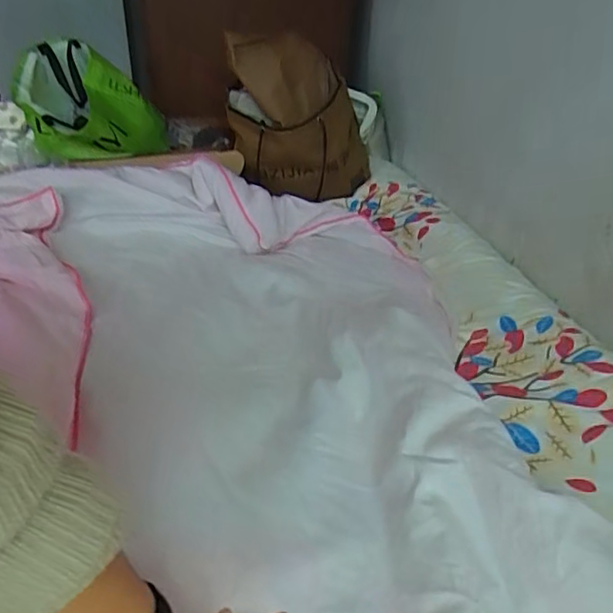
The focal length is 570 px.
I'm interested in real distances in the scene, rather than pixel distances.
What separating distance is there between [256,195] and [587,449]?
0.797m

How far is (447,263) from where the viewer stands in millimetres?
1006

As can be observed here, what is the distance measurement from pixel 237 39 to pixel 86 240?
487 mm

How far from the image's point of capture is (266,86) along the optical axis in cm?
122.6

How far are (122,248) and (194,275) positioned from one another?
15.4 cm

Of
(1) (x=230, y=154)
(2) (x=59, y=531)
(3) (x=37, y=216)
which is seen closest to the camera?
(2) (x=59, y=531)

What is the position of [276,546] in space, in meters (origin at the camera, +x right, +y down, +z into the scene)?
(-0.030, 0.241, 0.573)

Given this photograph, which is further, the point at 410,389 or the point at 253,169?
the point at 253,169

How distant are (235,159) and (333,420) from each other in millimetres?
761

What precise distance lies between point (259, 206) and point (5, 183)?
0.532 metres

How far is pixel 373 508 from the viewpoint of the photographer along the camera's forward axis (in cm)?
60.2

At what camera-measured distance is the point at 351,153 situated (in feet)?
4.154

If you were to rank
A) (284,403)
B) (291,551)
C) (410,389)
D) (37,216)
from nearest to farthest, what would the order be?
(291,551)
(410,389)
(284,403)
(37,216)

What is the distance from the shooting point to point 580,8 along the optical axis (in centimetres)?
71.0

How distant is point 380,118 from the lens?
1460 millimetres

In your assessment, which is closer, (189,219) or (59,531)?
(59,531)

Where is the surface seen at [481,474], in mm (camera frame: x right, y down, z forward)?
(170, 162, 552)

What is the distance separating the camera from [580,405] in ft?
2.276

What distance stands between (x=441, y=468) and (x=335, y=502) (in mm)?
123

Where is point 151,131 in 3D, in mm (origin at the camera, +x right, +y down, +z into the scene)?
(-372, -420, 1373)

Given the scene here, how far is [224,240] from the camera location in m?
1.171

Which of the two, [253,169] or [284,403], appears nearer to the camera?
[284,403]

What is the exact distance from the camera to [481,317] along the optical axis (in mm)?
884
